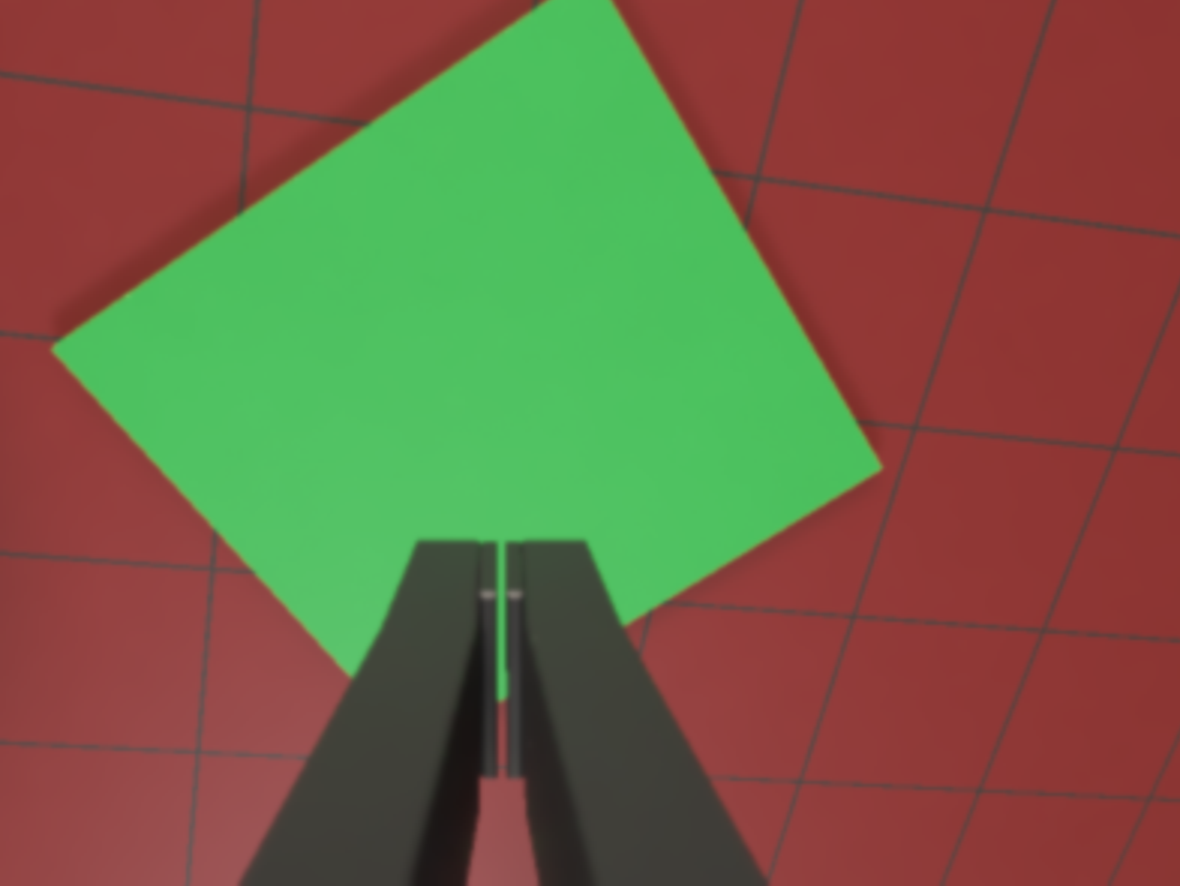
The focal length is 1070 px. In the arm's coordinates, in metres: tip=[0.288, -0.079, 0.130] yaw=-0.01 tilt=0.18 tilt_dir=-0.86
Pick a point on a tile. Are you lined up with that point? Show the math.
Tile: at (484, 346)
Where the gripper would land: (463, 437)
Error right in the image ≈ 0.004 m
Error up in the image ≈ 0.016 m
Image right, in the arm's axes = (cos(yaw), sin(yaw)) = (cos(-0.01), sin(-0.01)) = (1.000, -0.010)
Image up, in the arm's axes = (-sin(yaw), cos(yaw)) = (0.010, 1.000)
Move = error right × image right + error up × image up = 0.004 × (1.000, -0.010) + 0.016 × (0.010, 1.000) = (0.004, 0.016) m
Goal = tip + move = (0.288, -0.079) + (0.004, 0.016) = (0.292, -0.063) m
Length of the move = √(0.004² + 0.016²) = 0.016 m
Lined up (within 0.02 m)? 0.016 < 0.02, so yes
